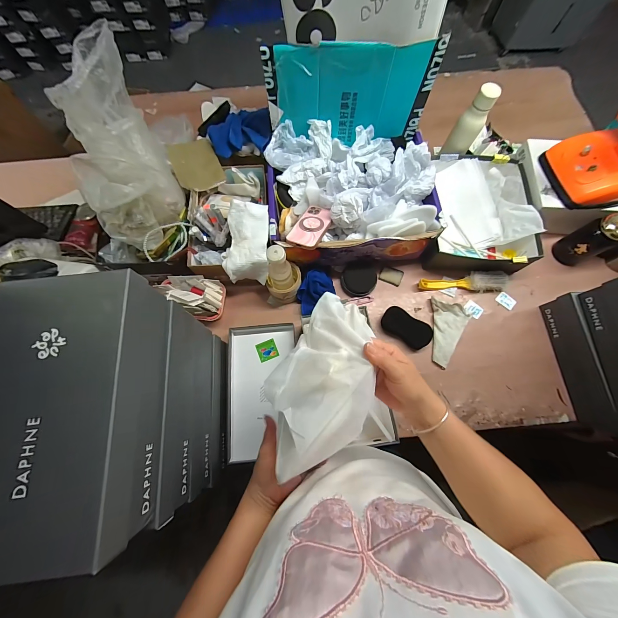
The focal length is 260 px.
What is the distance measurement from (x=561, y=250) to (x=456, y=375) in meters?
0.46

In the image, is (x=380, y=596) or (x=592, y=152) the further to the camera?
(x=592, y=152)

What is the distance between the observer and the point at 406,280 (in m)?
0.72

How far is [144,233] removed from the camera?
632mm

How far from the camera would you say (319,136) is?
2.064 ft

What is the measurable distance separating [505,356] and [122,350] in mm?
788

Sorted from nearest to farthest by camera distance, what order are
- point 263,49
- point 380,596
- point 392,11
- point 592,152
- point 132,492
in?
1. point 380,596
2. point 132,492
3. point 392,11
4. point 263,49
5. point 592,152

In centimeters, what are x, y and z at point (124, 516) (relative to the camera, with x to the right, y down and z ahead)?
(-19.0, 21.4, 27.0)

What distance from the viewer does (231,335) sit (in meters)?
0.66

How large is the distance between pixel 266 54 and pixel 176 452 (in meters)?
0.73

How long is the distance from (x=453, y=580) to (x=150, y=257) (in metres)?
0.76

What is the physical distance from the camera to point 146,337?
1.119 ft

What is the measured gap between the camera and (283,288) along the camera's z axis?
0.66 metres

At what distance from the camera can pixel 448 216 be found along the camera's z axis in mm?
745

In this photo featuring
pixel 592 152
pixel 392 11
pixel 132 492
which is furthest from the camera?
pixel 592 152

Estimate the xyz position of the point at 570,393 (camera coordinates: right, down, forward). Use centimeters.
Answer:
(61.4, 19.9, 61.7)

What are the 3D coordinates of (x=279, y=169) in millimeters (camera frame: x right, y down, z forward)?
(-74, -349, 657)

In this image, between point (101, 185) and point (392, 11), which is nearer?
point (392, 11)

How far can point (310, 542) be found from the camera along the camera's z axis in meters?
0.25

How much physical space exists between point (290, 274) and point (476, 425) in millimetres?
560

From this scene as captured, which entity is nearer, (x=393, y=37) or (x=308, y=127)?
(x=393, y=37)

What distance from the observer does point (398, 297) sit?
2.321 ft

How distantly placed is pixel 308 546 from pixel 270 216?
583mm
